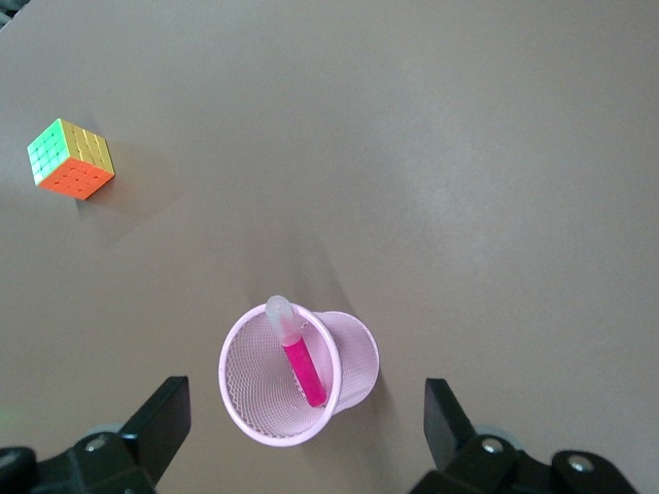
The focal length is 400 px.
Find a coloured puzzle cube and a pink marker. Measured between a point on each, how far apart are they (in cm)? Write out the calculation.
Coloured puzzle cube: at (70, 157), depth ≈ 43.6 cm
Pink marker: at (302, 363), depth ≈ 28.1 cm
Gap in the image plane ≈ 32.4 cm
Depth gap = 43.6 − 28.1 = 15.5 cm
Total distance = √(gap in the image plane² + depth gap²) = √(32.4² + 15.5²) = 35.9 cm
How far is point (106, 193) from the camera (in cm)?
48.8
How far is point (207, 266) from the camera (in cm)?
41.1
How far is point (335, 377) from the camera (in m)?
0.241
